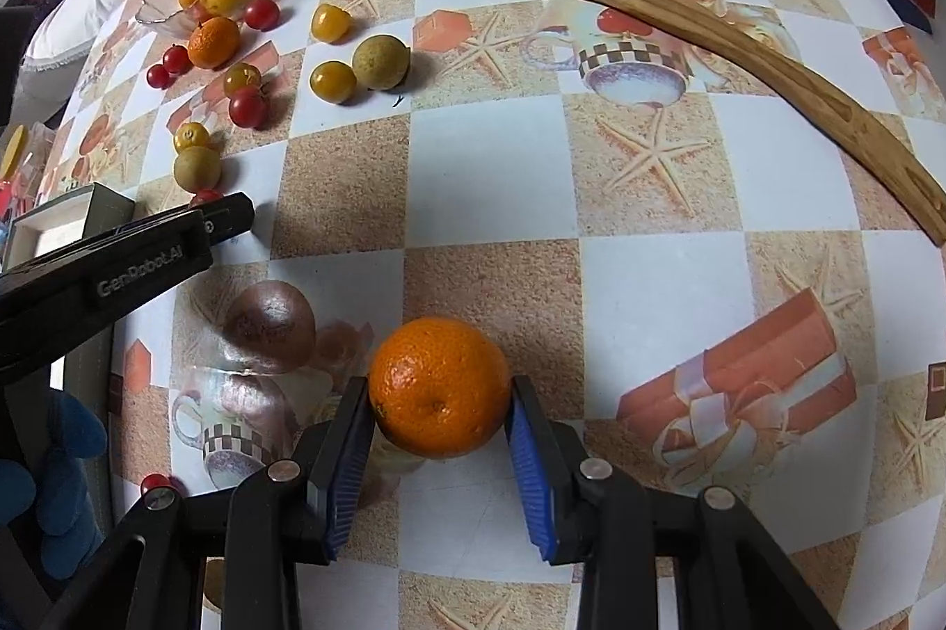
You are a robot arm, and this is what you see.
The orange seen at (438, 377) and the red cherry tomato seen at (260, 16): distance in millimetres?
248
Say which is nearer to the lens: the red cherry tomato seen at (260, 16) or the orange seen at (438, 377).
orange
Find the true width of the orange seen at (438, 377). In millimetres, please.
37
